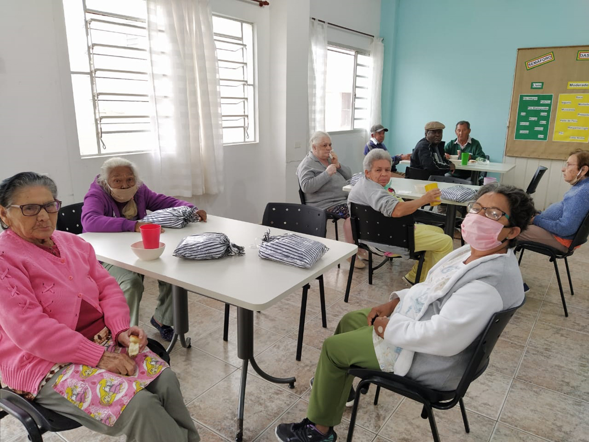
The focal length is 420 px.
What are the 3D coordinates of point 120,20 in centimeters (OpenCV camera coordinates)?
(-140, -161, 338)

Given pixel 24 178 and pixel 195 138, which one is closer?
pixel 24 178

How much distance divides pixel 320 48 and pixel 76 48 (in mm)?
3130

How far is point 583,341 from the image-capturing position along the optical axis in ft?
8.43

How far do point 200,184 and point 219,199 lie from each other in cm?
51

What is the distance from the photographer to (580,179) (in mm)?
2814

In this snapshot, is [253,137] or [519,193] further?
[253,137]

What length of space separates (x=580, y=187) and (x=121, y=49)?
3.53 metres

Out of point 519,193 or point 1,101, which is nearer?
point 519,193

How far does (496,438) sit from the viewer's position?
5.87 feet

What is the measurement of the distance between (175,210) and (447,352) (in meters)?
1.58

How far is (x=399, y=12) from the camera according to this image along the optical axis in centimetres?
666

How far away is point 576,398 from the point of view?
80.8 inches

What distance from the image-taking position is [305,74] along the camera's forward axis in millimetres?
4984

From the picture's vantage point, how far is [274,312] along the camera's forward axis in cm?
286

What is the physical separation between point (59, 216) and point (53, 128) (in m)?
0.99

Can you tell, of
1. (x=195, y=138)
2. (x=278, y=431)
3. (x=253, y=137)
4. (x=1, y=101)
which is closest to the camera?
(x=278, y=431)

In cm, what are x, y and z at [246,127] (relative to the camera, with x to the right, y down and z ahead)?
(-55, -106, 480)

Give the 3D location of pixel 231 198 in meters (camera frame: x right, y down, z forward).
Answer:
(-0.70, -0.25, 4.66)

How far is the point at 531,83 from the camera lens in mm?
5766

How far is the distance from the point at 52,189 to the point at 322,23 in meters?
4.74

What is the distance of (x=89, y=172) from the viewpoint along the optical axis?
3.29 meters

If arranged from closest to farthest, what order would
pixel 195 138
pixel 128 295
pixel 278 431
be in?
pixel 278 431
pixel 128 295
pixel 195 138
